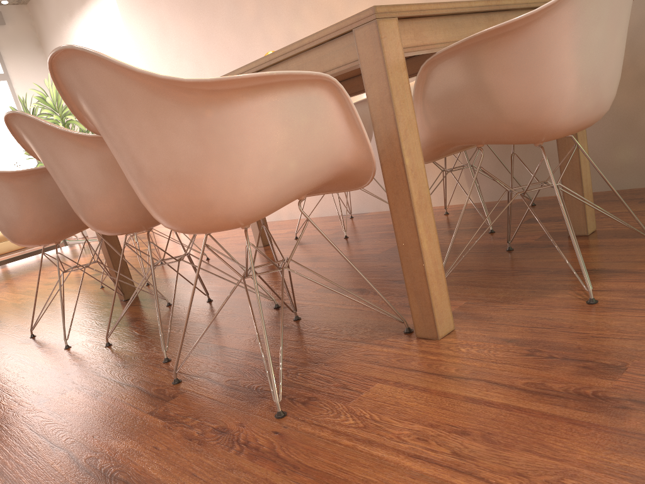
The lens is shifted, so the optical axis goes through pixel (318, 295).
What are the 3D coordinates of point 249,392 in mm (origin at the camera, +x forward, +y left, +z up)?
(1419, 177, -247)

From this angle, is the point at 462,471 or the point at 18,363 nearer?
the point at 462,471

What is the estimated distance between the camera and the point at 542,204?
8.96 feet

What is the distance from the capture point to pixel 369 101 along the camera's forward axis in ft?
4.37

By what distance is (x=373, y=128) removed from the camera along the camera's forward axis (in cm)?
135

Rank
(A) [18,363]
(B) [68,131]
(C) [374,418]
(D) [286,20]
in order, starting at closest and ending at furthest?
(C) [374,418] < (B) [68,131] < (A) [18,363] < (D) [286,20]

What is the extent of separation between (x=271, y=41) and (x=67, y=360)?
109 inches

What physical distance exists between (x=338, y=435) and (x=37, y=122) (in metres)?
1.30

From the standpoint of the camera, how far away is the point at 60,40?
7828 mm

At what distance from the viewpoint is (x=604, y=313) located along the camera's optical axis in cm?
136

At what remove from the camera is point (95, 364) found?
1.97m

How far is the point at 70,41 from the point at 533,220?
744cm

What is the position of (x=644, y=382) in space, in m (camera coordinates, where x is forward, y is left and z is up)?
(1.03, -0.60, -0.16)

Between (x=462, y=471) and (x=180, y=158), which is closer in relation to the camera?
(x=462, y=471)

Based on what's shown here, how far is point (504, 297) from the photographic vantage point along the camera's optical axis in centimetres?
164

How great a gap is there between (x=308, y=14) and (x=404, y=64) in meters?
2.62

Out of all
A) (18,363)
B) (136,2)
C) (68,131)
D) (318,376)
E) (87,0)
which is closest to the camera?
(318,376)

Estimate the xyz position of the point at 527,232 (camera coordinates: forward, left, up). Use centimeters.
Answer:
(228, -86, 26)

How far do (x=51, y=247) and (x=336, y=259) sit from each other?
4496 millimetres

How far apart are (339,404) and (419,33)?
91 centimetres

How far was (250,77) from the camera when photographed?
1055 mm

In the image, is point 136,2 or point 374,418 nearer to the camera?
point 374,418

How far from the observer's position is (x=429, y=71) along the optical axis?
4.86 ft
